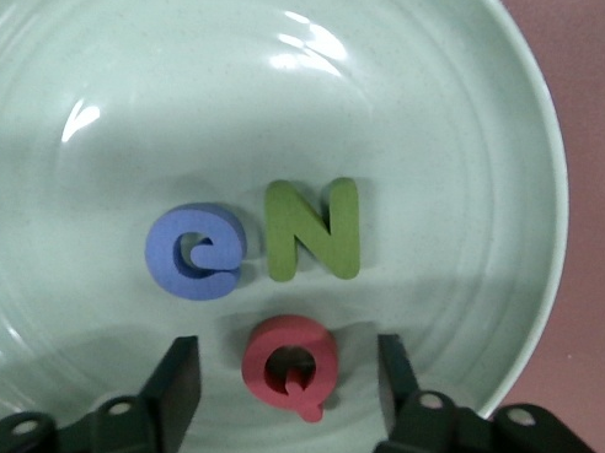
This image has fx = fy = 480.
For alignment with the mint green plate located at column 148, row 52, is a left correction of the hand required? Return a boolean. True
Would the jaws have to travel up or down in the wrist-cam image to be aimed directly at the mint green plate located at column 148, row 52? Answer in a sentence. Shift up.
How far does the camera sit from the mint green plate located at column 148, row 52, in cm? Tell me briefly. 14.4 centimeters or so.
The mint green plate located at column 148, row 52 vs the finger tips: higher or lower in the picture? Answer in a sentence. In the picture, the mint green plate located at column 148, row 52 appears higher than the finger tips.
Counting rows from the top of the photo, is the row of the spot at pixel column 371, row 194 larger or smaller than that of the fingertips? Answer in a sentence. The row number is smaller for the spot at pixel column 371, row 194.
